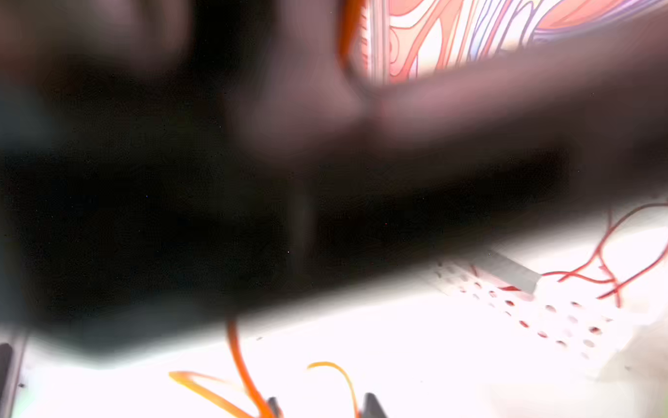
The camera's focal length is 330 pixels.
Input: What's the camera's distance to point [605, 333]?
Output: 0.250 m
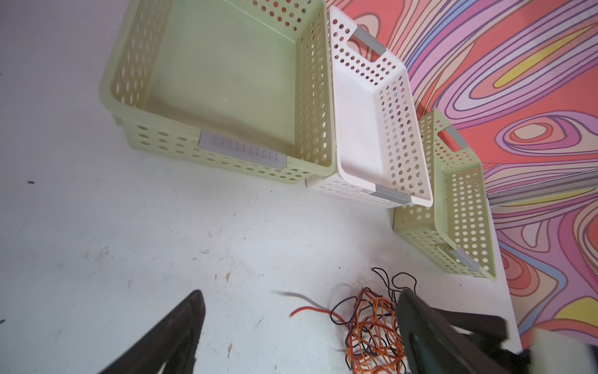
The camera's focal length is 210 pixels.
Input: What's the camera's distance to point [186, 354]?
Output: 0.080 m
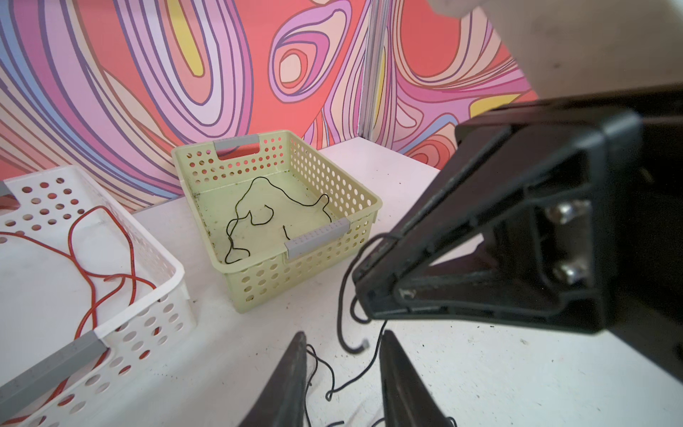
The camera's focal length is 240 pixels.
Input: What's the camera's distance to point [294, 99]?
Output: 0.569 m
